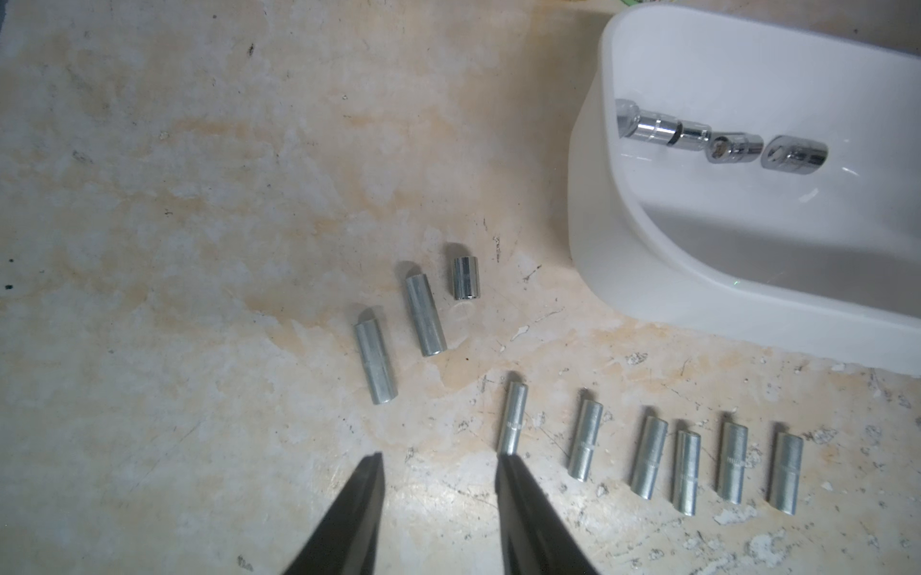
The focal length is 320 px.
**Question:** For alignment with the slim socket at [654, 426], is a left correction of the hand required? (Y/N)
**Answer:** N

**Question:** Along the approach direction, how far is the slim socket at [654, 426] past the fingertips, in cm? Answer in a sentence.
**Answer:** The fingertips would draw even with the slim socket at [654, 426] after a forward move of 8.6 cm.

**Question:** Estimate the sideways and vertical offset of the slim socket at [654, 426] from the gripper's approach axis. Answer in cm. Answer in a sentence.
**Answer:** In gripper coordinates, pointing the fingers straight at the slim socket at [654, 426] calls for a shift of 13.3 cm right and 8.1 cm down.

